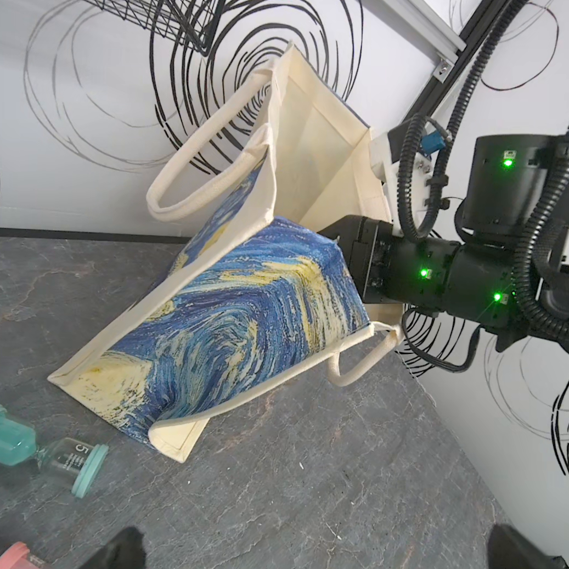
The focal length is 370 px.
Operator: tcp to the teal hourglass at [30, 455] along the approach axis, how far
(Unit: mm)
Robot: 177
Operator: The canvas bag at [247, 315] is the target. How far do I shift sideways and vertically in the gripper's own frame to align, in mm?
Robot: left by 58; down by 46
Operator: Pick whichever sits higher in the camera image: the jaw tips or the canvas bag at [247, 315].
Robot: The canvas bag at [247, 315].
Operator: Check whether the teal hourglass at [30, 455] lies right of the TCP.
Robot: No.
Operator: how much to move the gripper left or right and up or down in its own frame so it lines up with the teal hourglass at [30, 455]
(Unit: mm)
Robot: left by 248; down by 149
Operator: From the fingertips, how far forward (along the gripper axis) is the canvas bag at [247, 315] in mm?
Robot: 226
